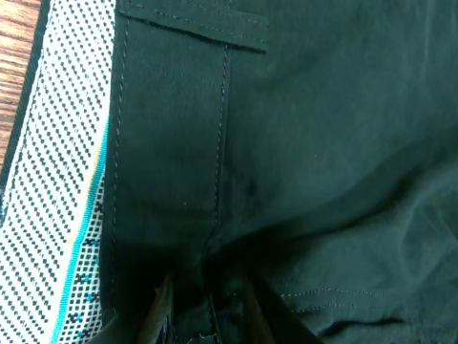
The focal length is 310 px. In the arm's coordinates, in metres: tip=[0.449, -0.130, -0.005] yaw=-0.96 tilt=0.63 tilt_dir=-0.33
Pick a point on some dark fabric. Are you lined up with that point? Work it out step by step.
Dark fabric: at (310, 161)
Where the gripper would land if it went straight down: (195, 274)
Error right in the picture: about 0.048 m
Error up in the picture: about 0.036 m
Picture right, in the arm's axes = (cos(yaw), sin(yaw)) = (cos(-0.96), sin(-0.96)) = (0.574, -0.819)
Picture up, in the arm's axes = (-sin(yaw), cos(yaw)) = (0.819, 0.574)
Move = error right * picture right + error up * picture up = 0.048 * (0.574, -0.819) + 0.036 * (0.819, 0.574) = (0.057, -0.019) m
Goal = tip + move = (0.449, -0.130) + (0.057, -0.019) = (0.506, -0.149) m
Length of the move = sqrt(0.057^2 + (-0.019)^2) = 0.060 m
Lined up (within 0.02 m)? 0.060 >= 0.02, so no
